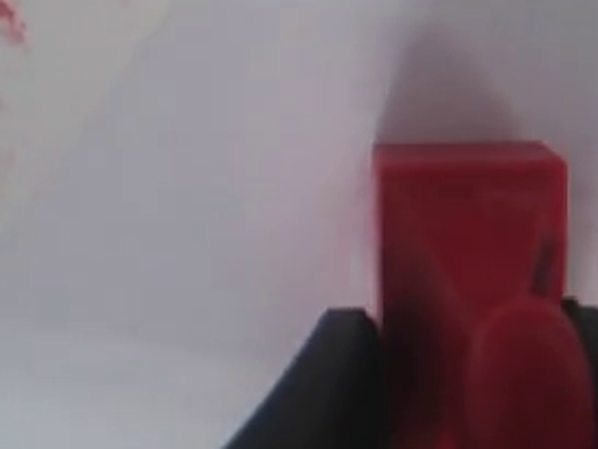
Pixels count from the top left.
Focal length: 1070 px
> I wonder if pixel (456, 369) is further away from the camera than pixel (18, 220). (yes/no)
No.
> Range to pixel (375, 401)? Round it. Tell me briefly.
11cm from the camera.
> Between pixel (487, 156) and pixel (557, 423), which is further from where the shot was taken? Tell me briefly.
Pixel (487, 156) is deeper.
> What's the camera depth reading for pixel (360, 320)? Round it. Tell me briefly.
Roughly 12cm.
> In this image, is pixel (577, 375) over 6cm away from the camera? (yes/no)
Yes.
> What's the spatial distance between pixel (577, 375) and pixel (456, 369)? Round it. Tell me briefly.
Somewhere around 1cm.
